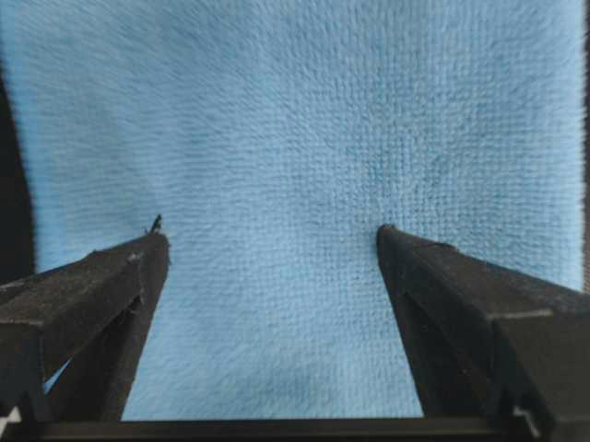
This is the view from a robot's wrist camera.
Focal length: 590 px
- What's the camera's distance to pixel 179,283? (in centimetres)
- 15.5 centimetres.
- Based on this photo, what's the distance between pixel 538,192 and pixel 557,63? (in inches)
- 1.2 inches.
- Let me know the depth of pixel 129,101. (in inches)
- 5.8 inches.
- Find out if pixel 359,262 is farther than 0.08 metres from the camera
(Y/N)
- Y.
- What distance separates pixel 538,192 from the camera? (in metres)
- 0.140 metres.
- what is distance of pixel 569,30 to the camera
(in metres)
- 0.130 metres.
